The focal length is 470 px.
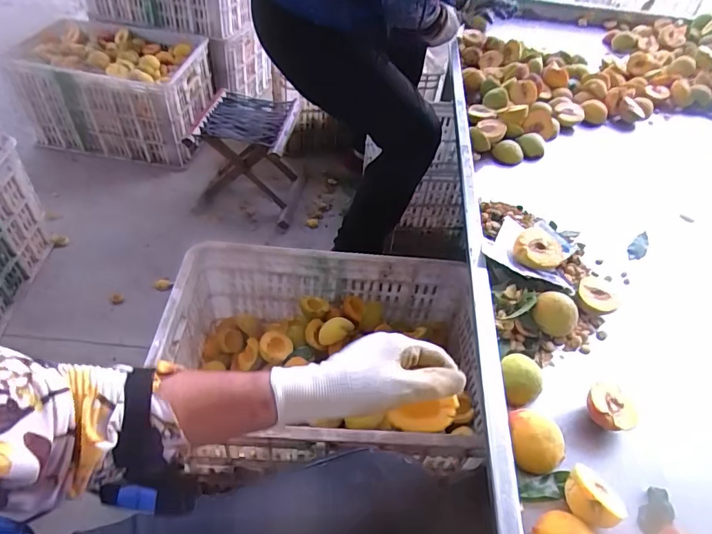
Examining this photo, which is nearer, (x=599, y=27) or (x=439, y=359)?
(x=439, y=359)

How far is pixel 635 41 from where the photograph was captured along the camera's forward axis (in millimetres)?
1376

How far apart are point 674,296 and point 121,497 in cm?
72.5

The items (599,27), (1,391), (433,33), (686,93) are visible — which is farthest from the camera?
(599,27)

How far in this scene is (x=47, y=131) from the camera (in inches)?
53.44

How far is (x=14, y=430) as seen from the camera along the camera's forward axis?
0.28 meters

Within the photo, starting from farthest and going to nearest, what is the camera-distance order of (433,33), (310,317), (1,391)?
(433,33), (310,317), (1,391)

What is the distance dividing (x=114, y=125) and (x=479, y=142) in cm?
102.0

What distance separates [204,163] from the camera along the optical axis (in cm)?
133.8

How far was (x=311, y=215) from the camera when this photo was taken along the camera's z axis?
1.31 meters

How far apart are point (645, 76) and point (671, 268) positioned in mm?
693

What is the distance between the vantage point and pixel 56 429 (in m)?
0.31

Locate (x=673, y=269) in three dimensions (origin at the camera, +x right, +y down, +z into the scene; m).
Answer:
(0.478, 0.005, 0.708)

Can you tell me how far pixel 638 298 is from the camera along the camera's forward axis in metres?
0.65

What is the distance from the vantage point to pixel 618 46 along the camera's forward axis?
1.41 meters

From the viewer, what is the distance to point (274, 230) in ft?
4.12

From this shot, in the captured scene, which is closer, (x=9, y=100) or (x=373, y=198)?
(x=373, y=198)

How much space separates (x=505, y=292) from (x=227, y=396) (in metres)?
0.38

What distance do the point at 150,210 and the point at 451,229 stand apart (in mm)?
852

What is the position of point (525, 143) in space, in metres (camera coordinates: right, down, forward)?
(0.324, -0.235, 0.908)

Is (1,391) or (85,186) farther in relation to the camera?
(85,186)

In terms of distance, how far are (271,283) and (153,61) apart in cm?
84.5

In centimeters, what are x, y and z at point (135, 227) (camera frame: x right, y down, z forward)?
(-60.9, -10.7, 128.9)
